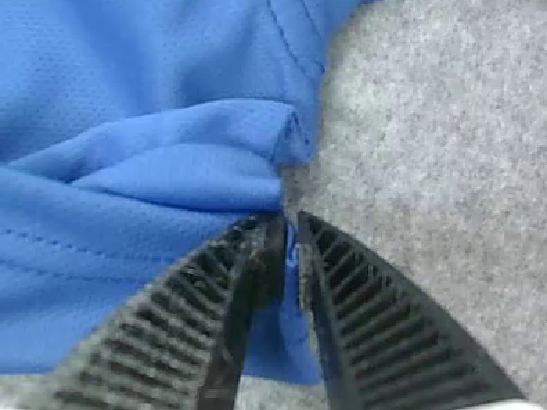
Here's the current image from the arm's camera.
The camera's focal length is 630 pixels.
Prompt: Which is farther from the spot the photo was taken from, pixel column 78, row 28 or pixel column 431, row 316?
(A) pixel column 78, row 28
(B) pixel column 431, row 316
Response: A

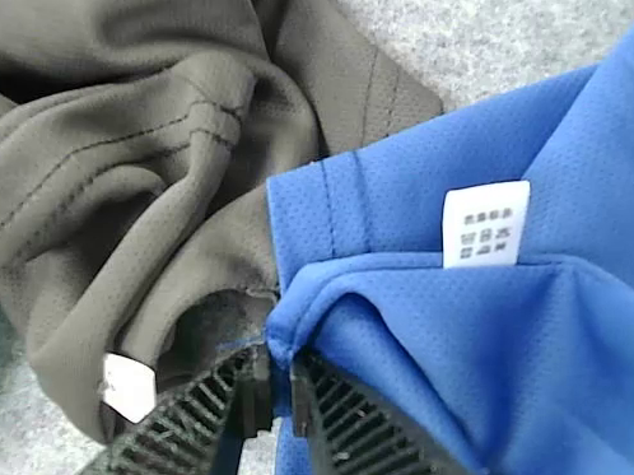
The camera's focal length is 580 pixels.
Prompt: Which is farther from the spot the photo was taken from, pixel column 121, row 143 or pixel column 396, row 442?
(A) pixel column 396, row 442
(B) pixel column 121, row 143
Response: B

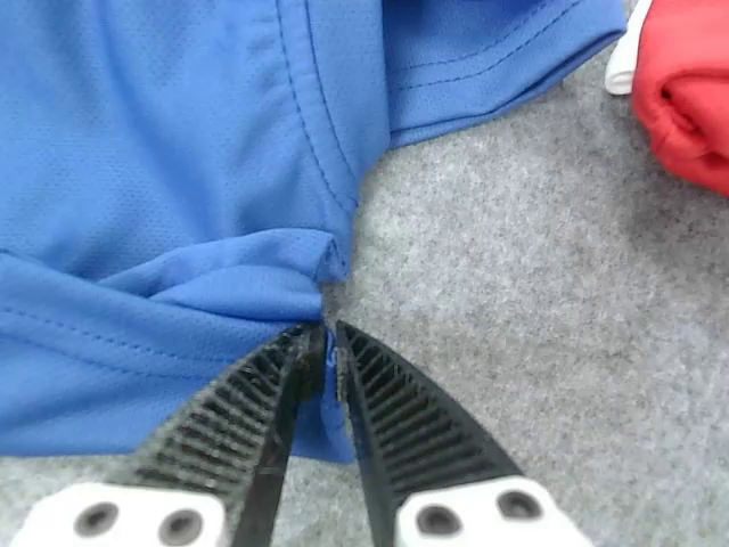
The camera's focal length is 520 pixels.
Prompt: Which is farther from the spot the photo was taken from, pixel column 44, row 223 or pixel column 671, row 494?
(A) pixel column 44, row 223
(B) pixel column 671, row 494
Response: B

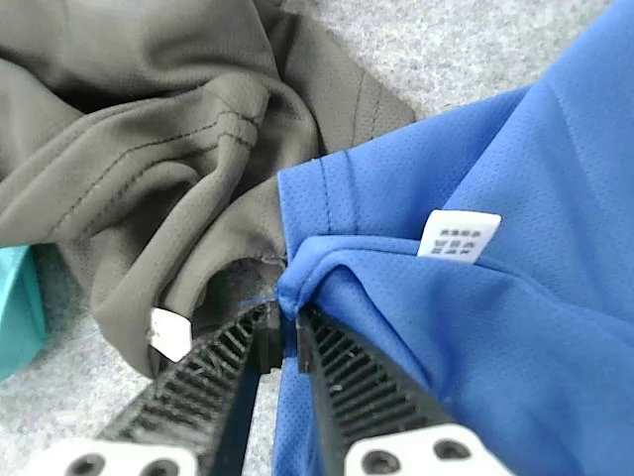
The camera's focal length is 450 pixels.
Prompt: Which is farther from the spot the photo was taken from, pixel column 368, row 255 or pixel column 72, row 365?
(A) pixel column 72, row 365
(B) pixel column 368, row 255
Response: A

